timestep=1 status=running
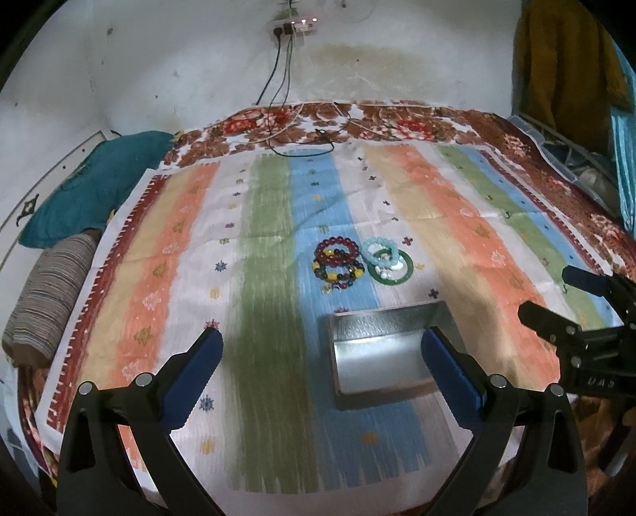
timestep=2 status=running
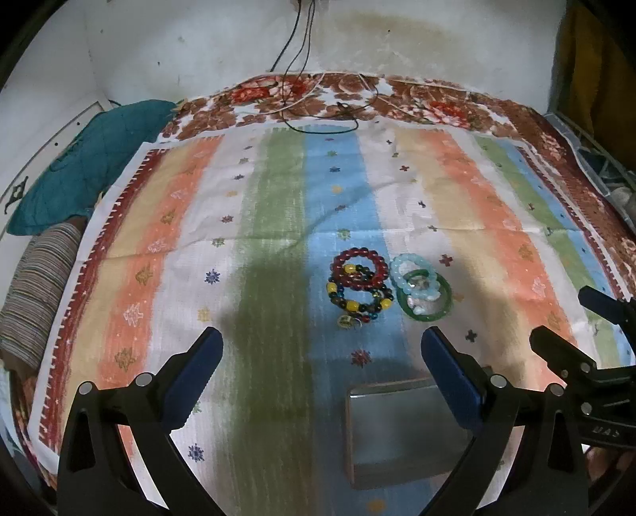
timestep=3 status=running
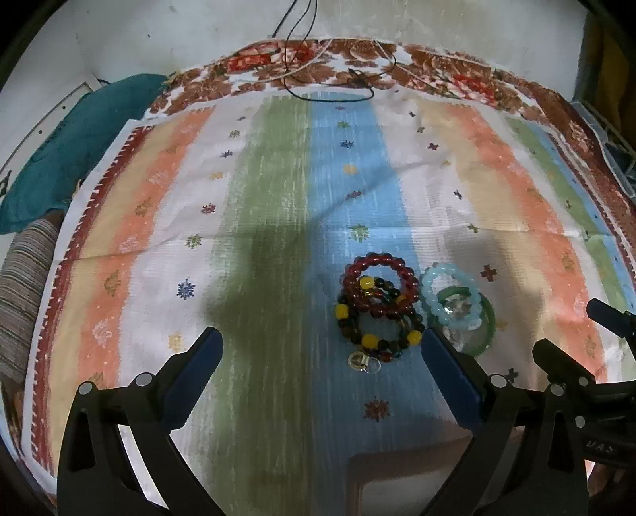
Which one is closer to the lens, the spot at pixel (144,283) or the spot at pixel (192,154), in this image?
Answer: the spot at pixel (144,283)
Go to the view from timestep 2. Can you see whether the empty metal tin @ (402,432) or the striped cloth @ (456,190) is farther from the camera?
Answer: the striped cloth
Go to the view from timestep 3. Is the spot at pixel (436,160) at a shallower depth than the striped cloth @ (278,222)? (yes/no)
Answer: no
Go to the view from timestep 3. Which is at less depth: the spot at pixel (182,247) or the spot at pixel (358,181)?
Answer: the spot at pixel (182,247)
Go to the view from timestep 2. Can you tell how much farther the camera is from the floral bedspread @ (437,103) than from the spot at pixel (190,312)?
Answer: 0.361 meters
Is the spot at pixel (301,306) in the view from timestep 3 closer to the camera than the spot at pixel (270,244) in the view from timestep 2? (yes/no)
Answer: yes
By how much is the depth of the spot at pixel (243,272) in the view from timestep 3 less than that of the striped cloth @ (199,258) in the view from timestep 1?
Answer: 0.165 meters
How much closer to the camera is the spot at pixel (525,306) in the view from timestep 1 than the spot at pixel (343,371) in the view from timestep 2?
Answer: 0.122 meters
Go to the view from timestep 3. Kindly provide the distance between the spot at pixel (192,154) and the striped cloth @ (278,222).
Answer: 0.237 meters
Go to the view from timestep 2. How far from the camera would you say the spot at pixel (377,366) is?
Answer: 0.244 meters
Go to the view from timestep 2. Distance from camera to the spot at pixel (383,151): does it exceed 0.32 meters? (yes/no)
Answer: yes
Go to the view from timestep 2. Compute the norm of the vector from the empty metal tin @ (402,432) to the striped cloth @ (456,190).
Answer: 0.425 meters
